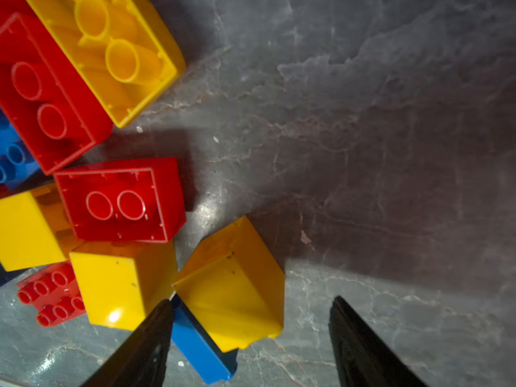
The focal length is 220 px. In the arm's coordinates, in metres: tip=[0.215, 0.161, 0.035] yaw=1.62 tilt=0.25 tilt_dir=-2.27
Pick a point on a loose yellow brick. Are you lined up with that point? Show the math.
Loose yellow brick: at (231, 285)
Spot straight below the gripper: (250, 314)
Offset right in the image ≈ -0.007 m
Offset up in the image ≈ 0.015 m
Image right, in the arm's axes = (cos(yaw), sin(yaw)) = (cos(1.62), sin(1.62)) = (-0.049, 0.999)
Image up, in the arm's axes = (-sin(yaw), cos(yaw)) = (-0.999, -0.049)
Move = offset right × image right + offset up × image up = -0.007 × (-0.049, 0.999) + 0.015 × (-0.999, -0.049) = (-0.015, -0.008) m
Goal = tip + move = (0.215, 0.161) + (-0.015, -0.008) = (0.200, 0.153) m
Distance to move = √((-0.015)² + (-0.008)²) = 0.017 m
Lined up (within 0.02 m)? 0.017 < 0.02, so yes
